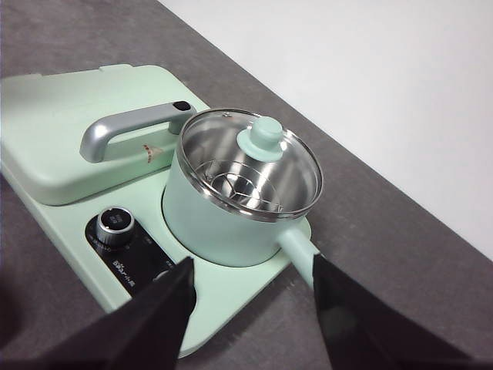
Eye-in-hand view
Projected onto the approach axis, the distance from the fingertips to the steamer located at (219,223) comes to 18 centimetres.
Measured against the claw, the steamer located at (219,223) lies left.
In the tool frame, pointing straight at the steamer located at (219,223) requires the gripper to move down.
